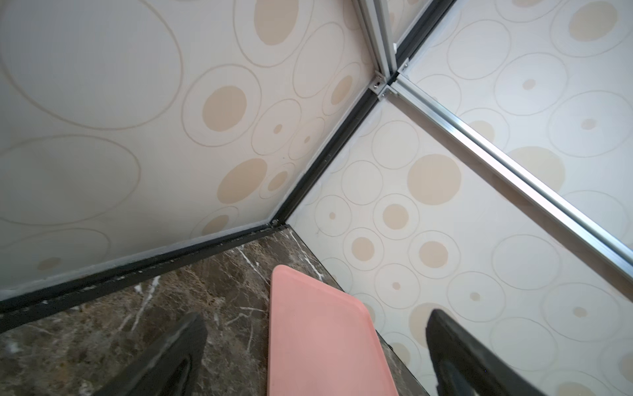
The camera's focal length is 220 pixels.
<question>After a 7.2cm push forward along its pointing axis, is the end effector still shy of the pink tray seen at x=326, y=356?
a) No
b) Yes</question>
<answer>b</answer>
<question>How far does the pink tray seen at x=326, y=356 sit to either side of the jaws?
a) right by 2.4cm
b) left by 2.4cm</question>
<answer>a</answer>
